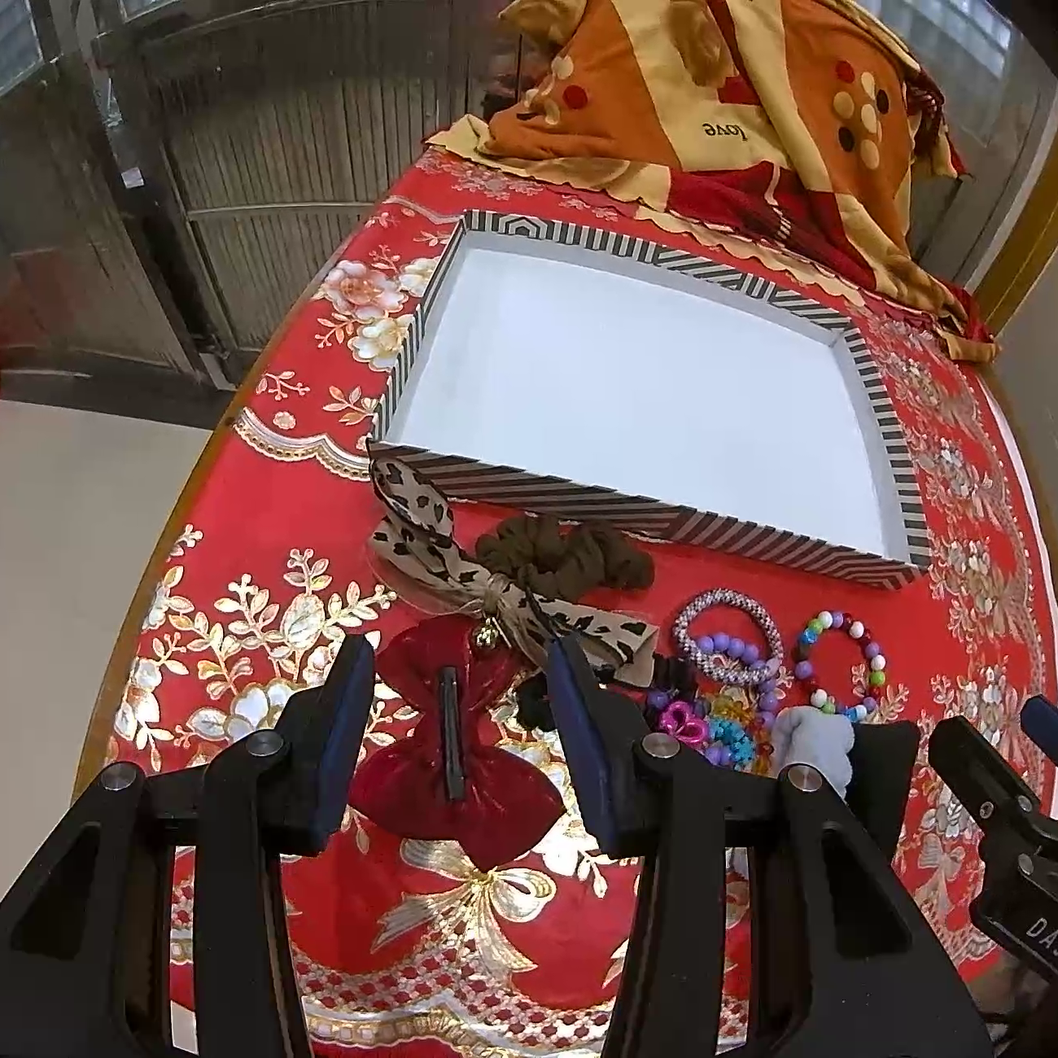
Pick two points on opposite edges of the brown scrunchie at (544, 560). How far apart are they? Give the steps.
True size ≈ 8.2 cm
Edges: (476, 543), (653, 575)
Size in the image = √((653 - 476)² + (575 - 543)²) = 180 px
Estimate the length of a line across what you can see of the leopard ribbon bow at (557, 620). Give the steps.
True size ≈ 11.9 cm
Edges: (386, 509), (650, 681)
Size in the image = √((650 - 386)² + (681 - 509)²) = 315 px
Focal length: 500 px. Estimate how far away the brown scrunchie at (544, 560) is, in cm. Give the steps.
Depth = focal length × true size / size in the image = 500 × 8.2 / 180 = 22.8 cm
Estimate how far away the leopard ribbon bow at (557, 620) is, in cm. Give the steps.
Depth = focal length × true size / size in the image = 500 × 11.9 / 315 = 18.9 cm
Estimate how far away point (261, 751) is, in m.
0.074
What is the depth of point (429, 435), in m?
0.264
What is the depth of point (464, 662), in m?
0.198
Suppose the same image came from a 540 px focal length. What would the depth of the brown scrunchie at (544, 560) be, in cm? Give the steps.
Depth = focal length × true size / size in the image = 540 × 8.2 / 180 = 24.6 cm
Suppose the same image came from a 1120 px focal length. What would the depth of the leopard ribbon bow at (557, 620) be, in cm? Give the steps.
Depth = focal length × true size / size in the image = 1120 × 11.9 / 315 = 42.3 cm
